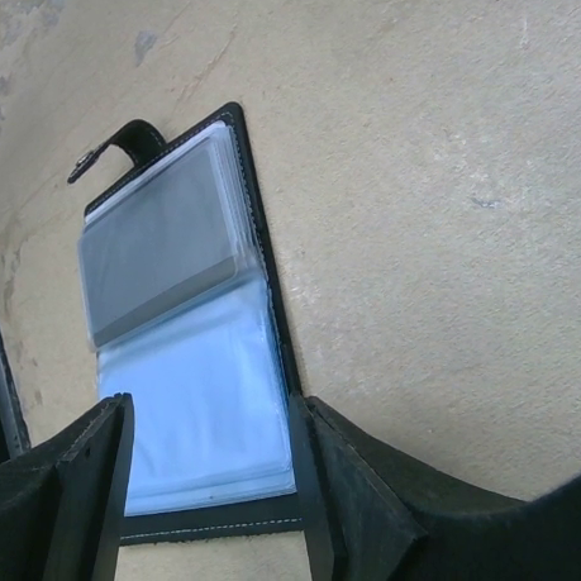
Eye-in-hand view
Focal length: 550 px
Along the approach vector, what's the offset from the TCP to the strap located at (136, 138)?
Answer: 5.3 inches
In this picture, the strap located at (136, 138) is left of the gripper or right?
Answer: left
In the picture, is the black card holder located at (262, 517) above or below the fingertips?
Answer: below
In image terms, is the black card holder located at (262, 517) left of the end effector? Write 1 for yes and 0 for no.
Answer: 0
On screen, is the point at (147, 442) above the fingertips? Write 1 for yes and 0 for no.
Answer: 0
